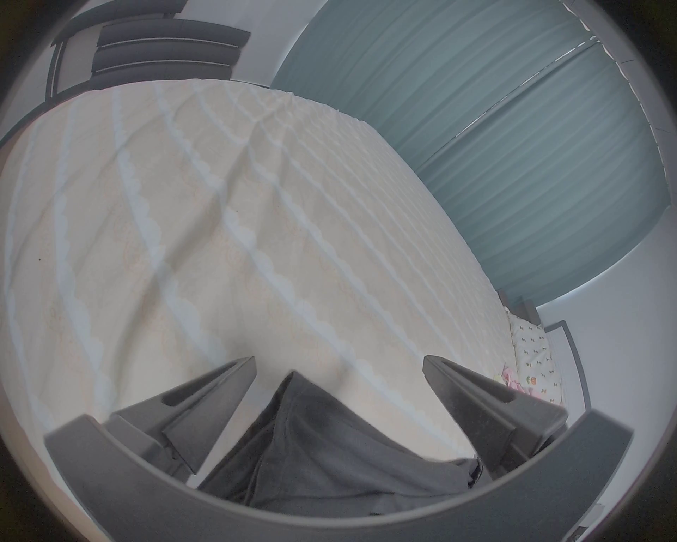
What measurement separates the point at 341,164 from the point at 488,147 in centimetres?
133.9

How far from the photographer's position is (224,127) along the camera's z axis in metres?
0.207

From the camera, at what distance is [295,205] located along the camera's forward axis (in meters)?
0.215

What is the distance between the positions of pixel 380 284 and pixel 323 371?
14.1cm

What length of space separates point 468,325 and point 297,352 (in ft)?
1.528

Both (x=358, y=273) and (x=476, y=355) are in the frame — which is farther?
(x=476, y=355)

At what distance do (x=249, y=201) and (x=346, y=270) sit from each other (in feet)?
0.440

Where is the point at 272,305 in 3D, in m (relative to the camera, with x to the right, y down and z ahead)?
(-0.055, 0.029, 0.148)

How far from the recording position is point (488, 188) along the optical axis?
1.038 meters

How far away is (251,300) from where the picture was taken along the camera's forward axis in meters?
0.139

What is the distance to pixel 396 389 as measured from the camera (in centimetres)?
18.5

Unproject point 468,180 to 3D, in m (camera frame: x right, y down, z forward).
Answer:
(0.962, -0.672, 1.089)

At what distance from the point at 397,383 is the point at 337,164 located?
39.8 centimetres

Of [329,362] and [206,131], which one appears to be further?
[206,131]

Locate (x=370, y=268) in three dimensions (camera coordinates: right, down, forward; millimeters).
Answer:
(44, -4, 251)

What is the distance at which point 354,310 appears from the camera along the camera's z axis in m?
0.200

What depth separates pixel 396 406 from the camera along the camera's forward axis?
0.568 feet

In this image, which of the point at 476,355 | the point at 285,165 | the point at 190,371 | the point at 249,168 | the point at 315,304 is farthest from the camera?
the point at 476,355

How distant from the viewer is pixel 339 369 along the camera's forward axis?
15.7cm

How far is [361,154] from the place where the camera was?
489 millimetres

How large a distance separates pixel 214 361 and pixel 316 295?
0.106 m

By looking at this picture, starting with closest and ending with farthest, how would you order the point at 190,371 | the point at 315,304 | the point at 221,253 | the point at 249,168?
1. the point at 190,371
2. the point at 221,253
3. the point at 315,304
4. the point at 249,168

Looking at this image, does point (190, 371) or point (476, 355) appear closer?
point (190, 371)
